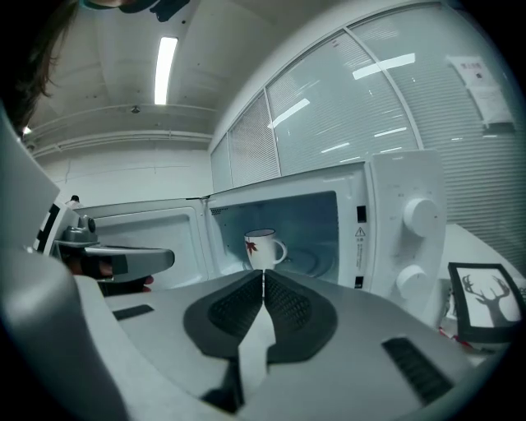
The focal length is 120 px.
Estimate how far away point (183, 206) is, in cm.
25.6
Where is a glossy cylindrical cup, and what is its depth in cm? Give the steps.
Location: (260, 247)
Opposite edges: (247, 253), (282, 244)
Span in the image = √((282 - 247)² + (253 - 244)²) = 36 px
Actual span ≈ 8.3 cm
Depth = focal length · actual span / span in the image = 120 · 8.3 / 36 = 27.7 cm
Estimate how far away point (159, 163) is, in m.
2.293
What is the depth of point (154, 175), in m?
2.228
